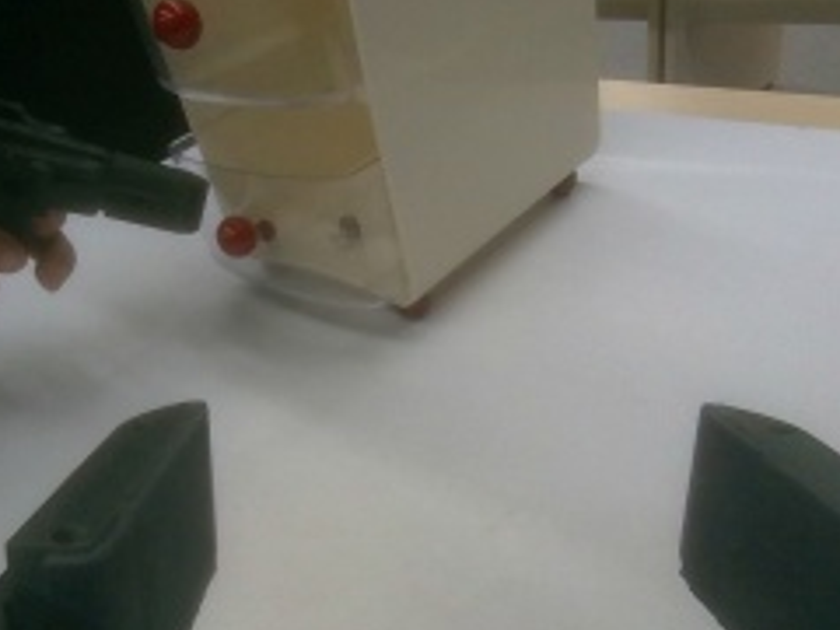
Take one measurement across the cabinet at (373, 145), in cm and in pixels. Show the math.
Physical size ≈ 19.7 cm
Endpoints: (197, 145), (596, 145)
Size in the image = 596 - 197 = 399 px
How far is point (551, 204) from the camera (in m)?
0.393
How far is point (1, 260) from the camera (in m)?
0.298
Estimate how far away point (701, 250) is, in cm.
33.5
